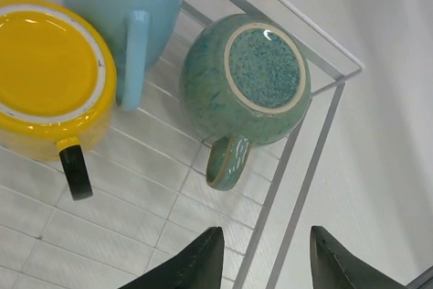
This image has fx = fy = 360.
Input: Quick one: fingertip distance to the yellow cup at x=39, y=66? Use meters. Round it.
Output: approximately 0.17 m
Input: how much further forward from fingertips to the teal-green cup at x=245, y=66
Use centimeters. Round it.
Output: approximately 16 cm
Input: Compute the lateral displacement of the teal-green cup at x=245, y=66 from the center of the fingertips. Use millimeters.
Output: 16 mm to the left
